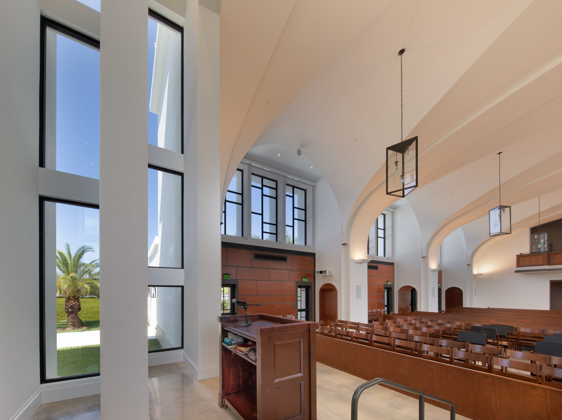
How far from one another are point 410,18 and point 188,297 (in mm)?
5879

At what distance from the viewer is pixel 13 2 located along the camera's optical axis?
330 centimetres

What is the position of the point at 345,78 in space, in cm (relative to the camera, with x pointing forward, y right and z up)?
(647, 137, 280)

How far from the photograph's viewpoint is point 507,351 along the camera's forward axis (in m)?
4.08

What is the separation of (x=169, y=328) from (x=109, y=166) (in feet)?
12.5

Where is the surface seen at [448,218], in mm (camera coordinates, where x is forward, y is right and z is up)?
(12836, 7067, -356)

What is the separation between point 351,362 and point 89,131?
5.44 meters

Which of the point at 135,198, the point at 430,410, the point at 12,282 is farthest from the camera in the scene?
the point at 430,410

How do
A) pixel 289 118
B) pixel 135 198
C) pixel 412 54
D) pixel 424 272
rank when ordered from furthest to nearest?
pixel 424 272, pixel 289 118, pixel 412 54, pixel 135 198

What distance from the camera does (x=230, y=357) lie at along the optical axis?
3439 mm

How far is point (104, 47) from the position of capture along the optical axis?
2516 millimetres

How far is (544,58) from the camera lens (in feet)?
16.0

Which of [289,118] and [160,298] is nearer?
[160,298]

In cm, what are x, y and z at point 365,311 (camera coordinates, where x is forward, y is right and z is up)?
(1059, 294, -352)

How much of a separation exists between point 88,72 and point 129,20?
2371mm

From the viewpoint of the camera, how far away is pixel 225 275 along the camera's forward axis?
374 inches

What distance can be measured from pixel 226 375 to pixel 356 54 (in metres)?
5.82

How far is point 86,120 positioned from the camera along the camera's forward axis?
4.32 meters

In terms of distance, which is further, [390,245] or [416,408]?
[390,245]

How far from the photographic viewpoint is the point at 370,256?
14797 millimetres

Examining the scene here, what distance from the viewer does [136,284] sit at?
2.46 meters

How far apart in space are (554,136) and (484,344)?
6.49 meters

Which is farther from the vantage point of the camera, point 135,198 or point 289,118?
point 289,118
